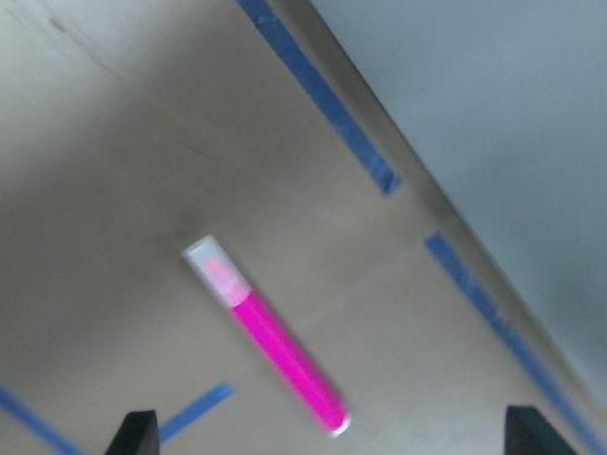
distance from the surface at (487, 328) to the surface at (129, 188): 18.6 centimeters.
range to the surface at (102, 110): 23.7 centimeters.
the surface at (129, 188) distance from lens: 25.1 centimeters.
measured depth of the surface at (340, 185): 25.6 centimeters.
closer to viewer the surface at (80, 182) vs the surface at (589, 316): The surface at (80, 182).
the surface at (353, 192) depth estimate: 25.8 centimeters.
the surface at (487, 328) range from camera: 29.0 centimeters.
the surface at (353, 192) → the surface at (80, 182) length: 12.1 centimeters.
